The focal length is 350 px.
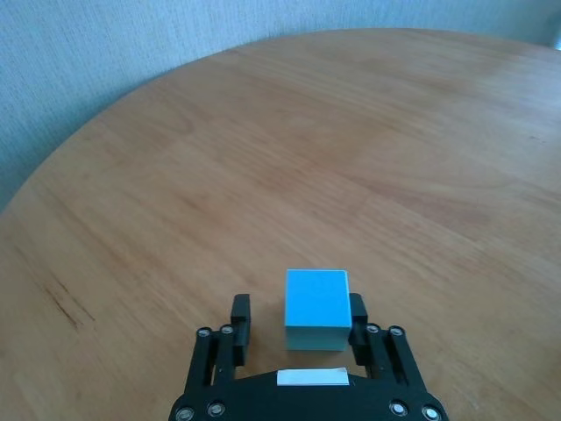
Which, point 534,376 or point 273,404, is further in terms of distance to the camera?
point 534,376

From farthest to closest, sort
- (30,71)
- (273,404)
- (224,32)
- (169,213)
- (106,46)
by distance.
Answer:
(224,32) > (106,46) > (30,71) > (169,213) > (273,404)

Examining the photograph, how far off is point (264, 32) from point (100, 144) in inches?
10.13

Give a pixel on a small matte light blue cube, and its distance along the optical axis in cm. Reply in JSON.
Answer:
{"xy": [316, 309], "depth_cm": 15.9}

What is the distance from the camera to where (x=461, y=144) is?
0.278 m

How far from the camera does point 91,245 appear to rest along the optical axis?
0.231 metres

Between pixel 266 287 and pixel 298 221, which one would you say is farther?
pixel 298 221

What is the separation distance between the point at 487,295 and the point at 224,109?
0.265 meters

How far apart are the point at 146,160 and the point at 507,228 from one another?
0.890 feet

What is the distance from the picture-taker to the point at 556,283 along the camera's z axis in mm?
193

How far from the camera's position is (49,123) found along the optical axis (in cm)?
35.7

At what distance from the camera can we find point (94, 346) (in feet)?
0.604

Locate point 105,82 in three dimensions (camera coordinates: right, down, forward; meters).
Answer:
(-0.182, -0.140, 0.364)

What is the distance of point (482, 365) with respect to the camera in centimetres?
16.7

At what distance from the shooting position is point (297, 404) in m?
0.097

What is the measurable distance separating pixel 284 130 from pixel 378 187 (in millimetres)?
101

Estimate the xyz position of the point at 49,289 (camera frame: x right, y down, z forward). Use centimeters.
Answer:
(-13.9, 4.7, 20.9)

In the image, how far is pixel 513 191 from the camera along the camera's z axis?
0.241m
